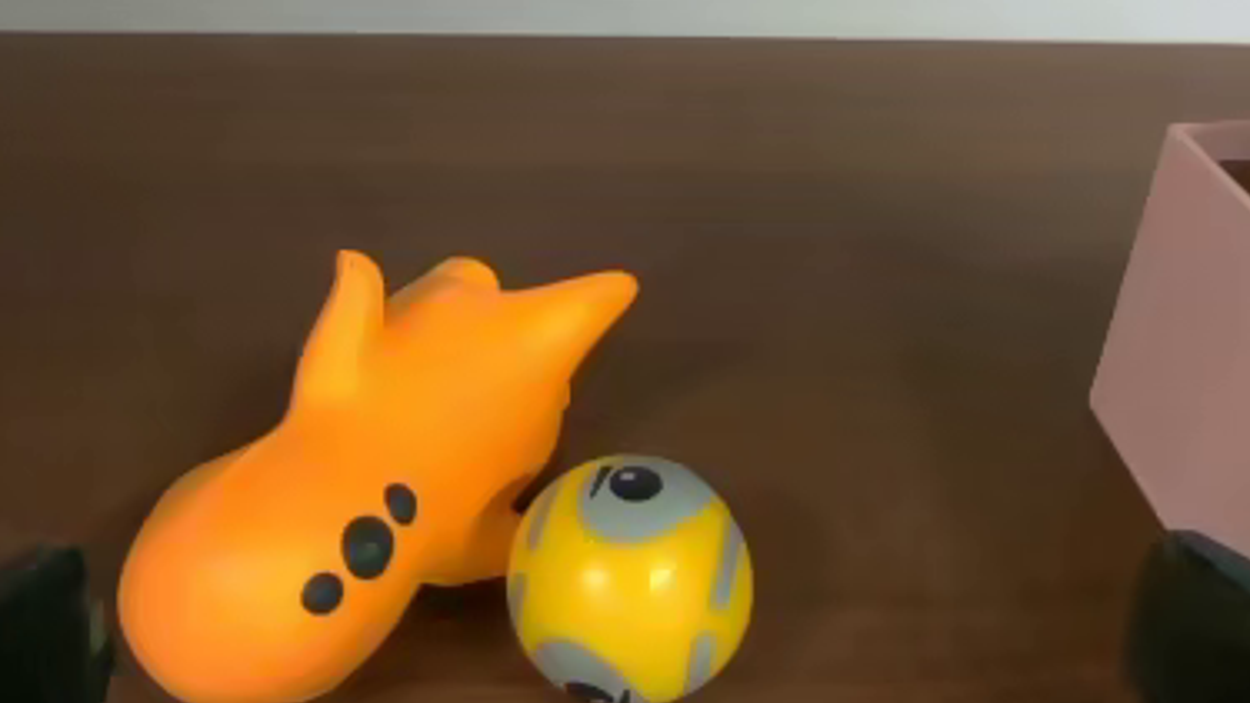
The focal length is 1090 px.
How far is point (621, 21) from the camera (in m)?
0.617
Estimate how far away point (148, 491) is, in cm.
32.3
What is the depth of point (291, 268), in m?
0.423
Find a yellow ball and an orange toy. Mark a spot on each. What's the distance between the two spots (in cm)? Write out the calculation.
Yellow ball: at (628, 578), depth ≈ 23.4 cm
Orange toy: at (351, 511), depth ≈ 24.9 cm
Offset across the image ≈ 6.5 cm
Depth offset = 24.9 - 23.4 = 1.5 cm
Total distance = sqrt(offset across the image^2 + depth offset^2) = sqrt(6.5^2 + 1.5^2) = 6.7 cm
